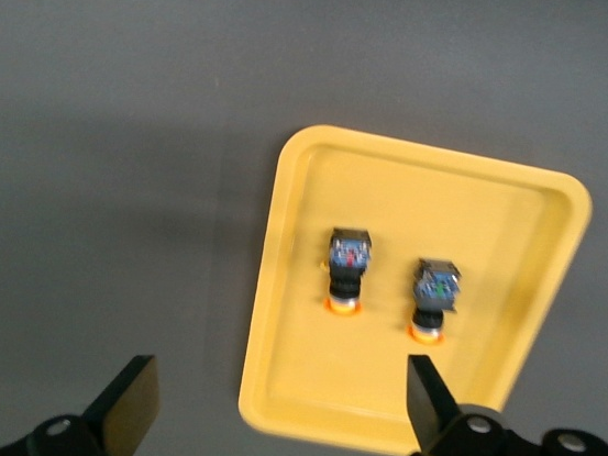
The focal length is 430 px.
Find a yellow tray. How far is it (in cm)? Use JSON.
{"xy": [324, 373], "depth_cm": 45.8}
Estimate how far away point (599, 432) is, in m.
0.47
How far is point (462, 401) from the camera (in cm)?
46.0
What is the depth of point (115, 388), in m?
0.13
